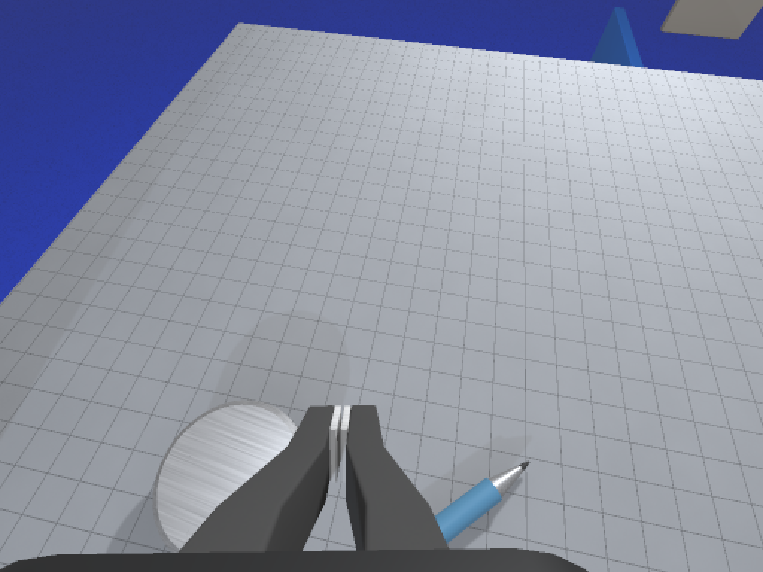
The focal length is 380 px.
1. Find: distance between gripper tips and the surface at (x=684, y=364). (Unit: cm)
28.4 cm.
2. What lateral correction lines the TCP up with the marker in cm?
7.1 cm to the right.
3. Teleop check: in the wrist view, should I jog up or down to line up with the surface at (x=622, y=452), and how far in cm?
7.0 cm down.
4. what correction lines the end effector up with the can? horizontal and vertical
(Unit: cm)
7.8 cm to the left and 5.5 cm down.
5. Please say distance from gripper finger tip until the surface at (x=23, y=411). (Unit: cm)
26.6 cm.
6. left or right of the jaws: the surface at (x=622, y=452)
Right.
